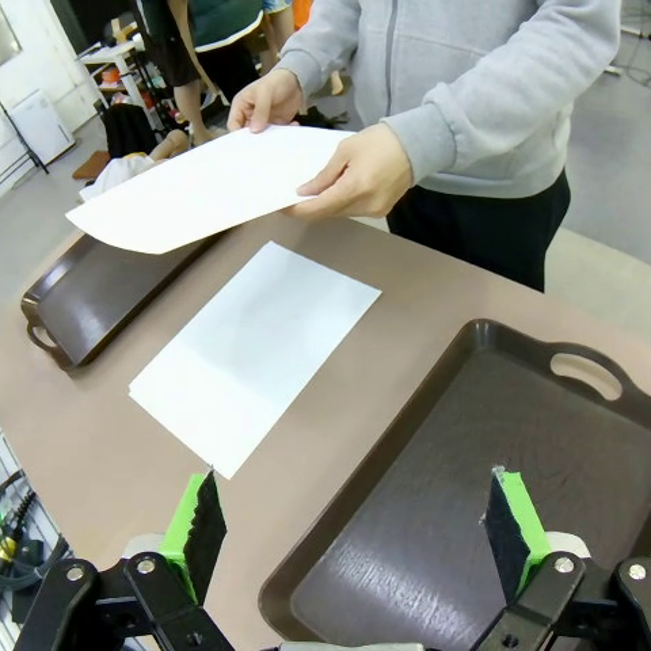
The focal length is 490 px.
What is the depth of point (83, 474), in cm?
55.2
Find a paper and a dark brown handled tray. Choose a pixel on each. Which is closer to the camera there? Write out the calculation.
Paper: at (221, 383), depth: about 58.9 cm
Dark brown handled tray: at (393, 566), depth: about 42.2 cm
Compare the depths: 42.2 < 58.9
Closer: dark brown handled tray
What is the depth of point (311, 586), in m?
0.42
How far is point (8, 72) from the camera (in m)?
2.81
